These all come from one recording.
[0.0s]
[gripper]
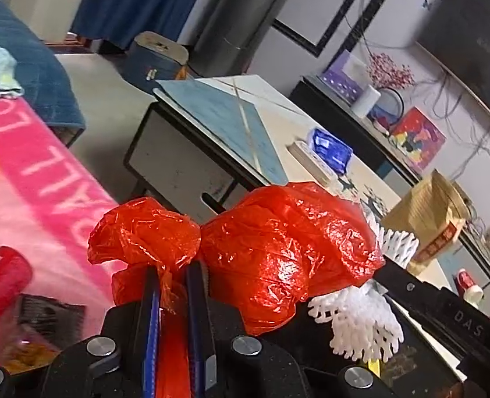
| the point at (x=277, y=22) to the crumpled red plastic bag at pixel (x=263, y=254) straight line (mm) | 2502 |
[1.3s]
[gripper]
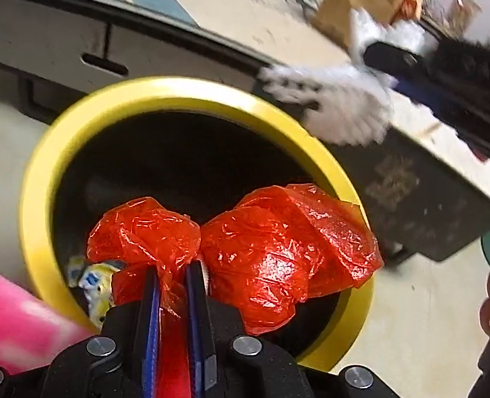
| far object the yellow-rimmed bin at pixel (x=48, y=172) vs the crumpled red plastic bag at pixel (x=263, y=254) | yellow-rimmed bin |
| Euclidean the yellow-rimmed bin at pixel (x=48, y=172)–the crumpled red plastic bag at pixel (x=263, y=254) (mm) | 160 |
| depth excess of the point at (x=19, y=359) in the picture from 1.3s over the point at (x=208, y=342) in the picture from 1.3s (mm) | 23 |
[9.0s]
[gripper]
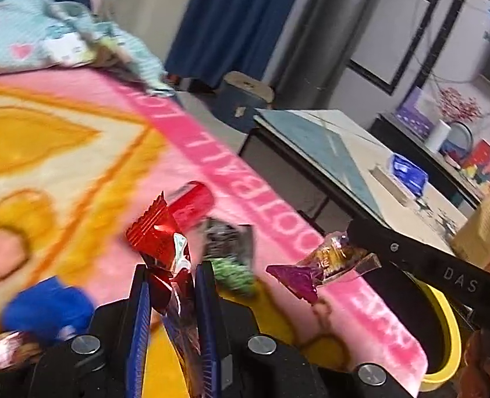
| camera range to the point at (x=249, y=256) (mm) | 288 |
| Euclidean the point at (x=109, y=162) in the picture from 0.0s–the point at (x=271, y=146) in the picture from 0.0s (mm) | 614 |
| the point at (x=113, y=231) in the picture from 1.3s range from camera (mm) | 135 |
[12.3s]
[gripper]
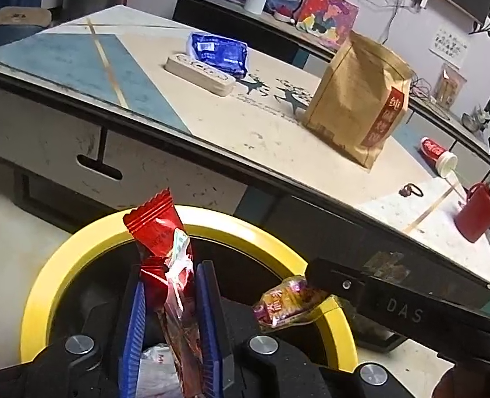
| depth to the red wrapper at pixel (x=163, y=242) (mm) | 121 |
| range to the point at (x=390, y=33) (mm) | 1854 |
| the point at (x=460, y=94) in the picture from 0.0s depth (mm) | 1908 |
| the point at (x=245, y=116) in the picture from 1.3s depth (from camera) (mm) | 333 |
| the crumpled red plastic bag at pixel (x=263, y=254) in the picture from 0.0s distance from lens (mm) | 137 |
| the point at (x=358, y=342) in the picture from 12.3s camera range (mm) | 959 |
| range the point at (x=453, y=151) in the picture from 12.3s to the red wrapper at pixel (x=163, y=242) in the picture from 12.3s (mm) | 2055 |
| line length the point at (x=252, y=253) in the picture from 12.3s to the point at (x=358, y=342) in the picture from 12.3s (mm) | 784 |
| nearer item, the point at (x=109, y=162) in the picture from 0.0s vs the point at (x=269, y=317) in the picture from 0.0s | point at (x=269, y=317) in the picture from 0.0s |
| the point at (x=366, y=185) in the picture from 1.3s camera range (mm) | 741 |
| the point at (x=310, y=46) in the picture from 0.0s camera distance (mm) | 2289 |
